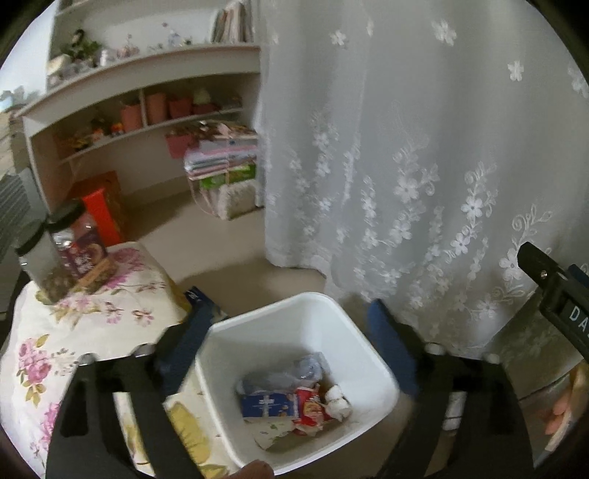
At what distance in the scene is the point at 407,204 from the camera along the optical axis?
30.9 cm

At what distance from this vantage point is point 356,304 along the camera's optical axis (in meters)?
0.496

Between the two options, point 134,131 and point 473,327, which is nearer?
point 473,327

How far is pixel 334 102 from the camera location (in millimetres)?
404

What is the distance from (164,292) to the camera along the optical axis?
1.149 ft

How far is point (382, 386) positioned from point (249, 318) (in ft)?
0.717

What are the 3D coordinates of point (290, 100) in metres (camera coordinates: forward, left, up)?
(0.424, 0.000, 0.312)

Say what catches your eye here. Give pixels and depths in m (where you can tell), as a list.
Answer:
- white trash bin (257,331): 0.342 m
- blue packet (267,403): 0.350 m
- red wrapper (311,405): 0.344 m
- clear plastic bag (291,372)
- floral-covered table (92,324)

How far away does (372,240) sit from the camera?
1.272 feet

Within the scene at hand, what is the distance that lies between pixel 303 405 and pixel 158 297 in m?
0.327

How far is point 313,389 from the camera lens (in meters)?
0.390

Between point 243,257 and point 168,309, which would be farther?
point 243,257

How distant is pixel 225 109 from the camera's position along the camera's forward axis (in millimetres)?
919

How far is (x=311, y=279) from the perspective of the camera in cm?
71.6

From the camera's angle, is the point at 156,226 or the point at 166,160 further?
the point at 166,160

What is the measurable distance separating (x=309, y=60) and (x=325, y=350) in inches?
23.11

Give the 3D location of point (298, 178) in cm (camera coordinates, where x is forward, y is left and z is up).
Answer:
(53.0, -2.0, 15.8)

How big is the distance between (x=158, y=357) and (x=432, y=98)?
37.7 centimetres
